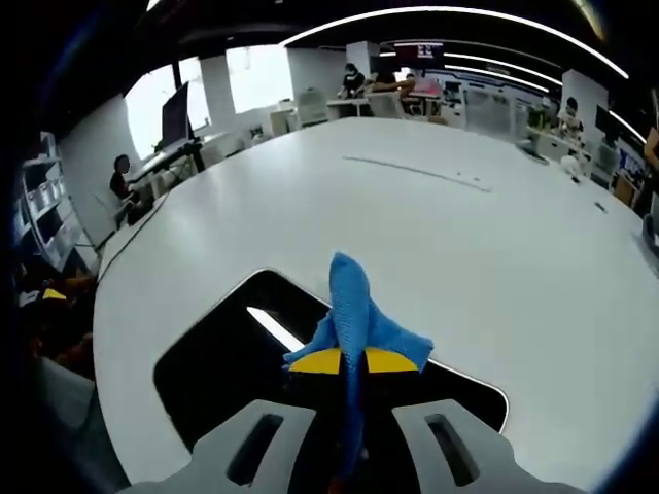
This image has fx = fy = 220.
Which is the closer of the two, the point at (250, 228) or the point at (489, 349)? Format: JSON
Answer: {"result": "point at (489, 349)"}
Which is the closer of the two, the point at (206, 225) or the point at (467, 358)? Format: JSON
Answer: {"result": "point at (467, 358)"}
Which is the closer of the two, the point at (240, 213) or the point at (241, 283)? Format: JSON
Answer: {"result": "point at (241, 283)"}
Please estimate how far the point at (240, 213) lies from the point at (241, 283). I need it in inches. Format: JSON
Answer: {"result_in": 6.0}
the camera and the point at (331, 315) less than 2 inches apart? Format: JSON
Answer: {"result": false}
